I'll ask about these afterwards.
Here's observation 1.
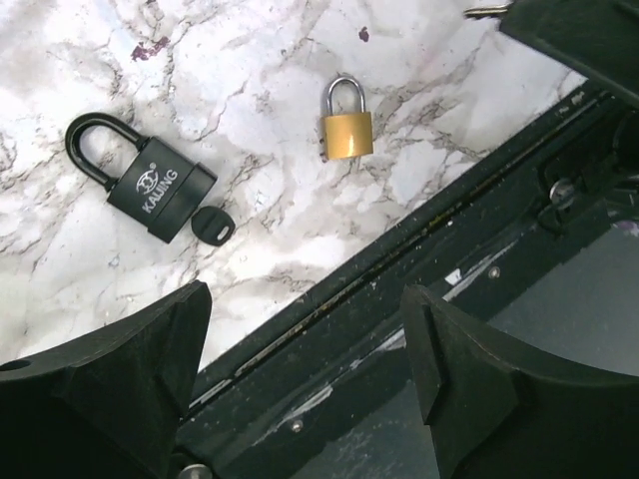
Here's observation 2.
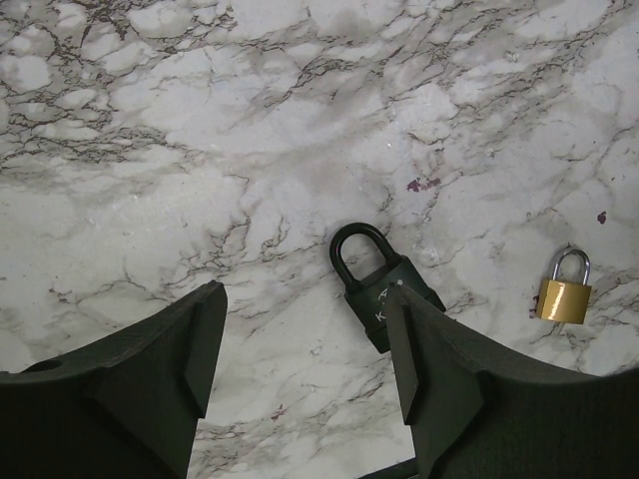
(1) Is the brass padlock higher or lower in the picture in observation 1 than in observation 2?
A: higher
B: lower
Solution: A: higher
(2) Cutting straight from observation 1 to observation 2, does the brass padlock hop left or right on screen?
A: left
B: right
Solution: B: right
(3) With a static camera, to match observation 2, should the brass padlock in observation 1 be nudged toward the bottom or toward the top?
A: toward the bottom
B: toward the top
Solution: A: toward the bottom
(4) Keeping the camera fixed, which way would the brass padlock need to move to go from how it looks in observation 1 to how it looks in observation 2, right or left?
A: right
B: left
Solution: A: right
